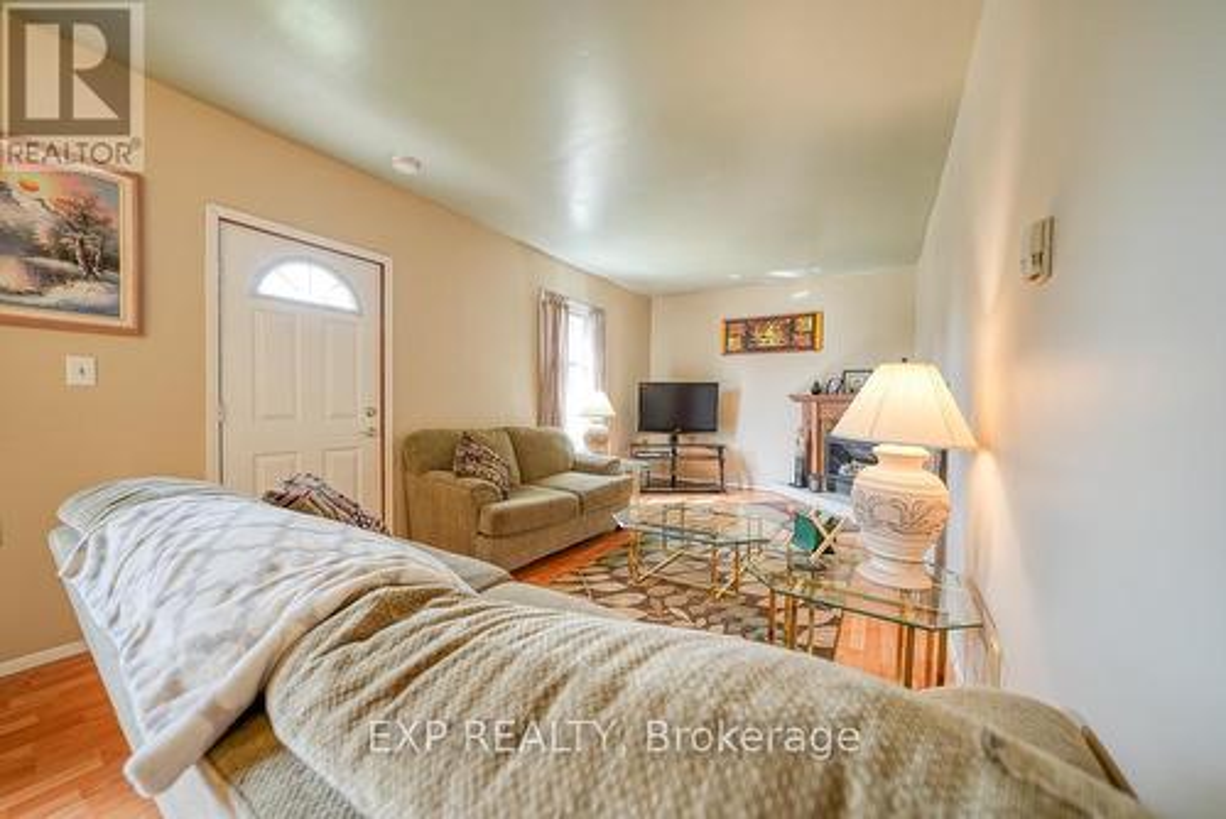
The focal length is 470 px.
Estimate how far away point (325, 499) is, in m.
1.492
